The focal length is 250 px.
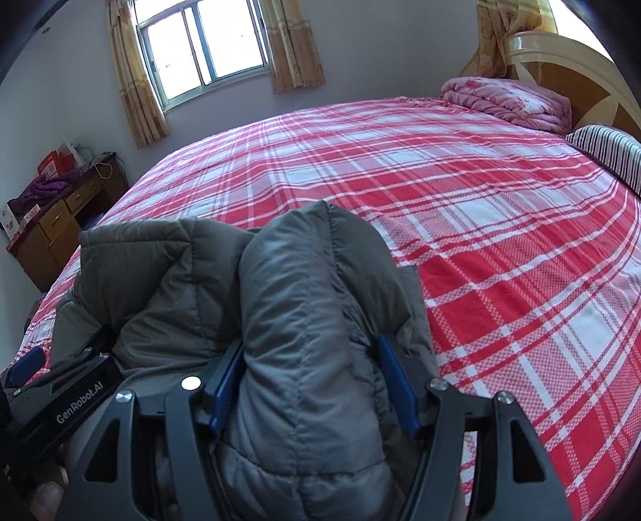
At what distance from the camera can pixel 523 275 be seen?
0.462 feet

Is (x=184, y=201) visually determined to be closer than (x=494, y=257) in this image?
No

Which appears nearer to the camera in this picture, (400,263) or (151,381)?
(151,381)

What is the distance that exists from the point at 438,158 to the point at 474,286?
25.4 cm

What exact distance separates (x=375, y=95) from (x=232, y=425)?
2.158 meters

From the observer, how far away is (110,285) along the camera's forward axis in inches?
3.95

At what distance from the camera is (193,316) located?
0.106m

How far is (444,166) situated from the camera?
0.285m

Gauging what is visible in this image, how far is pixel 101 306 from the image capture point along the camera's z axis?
0.334 feet

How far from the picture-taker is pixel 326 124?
61.3 cm

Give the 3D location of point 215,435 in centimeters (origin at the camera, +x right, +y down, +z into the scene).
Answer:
(-3.0, 5.0, 6.0)

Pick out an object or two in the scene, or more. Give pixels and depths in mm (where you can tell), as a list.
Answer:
- jacket [289,280]: 96 mm
- folded pink blanket [509,100]
- striped pillow [609,156]

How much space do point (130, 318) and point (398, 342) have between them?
5.46 inches

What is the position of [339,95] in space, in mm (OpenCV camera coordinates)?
(205, -1394, 1534)

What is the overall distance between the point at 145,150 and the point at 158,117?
33.5cm

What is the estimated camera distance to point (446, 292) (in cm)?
15.4

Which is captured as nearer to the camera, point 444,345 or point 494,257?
point 444,345

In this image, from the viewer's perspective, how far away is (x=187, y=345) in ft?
0.344
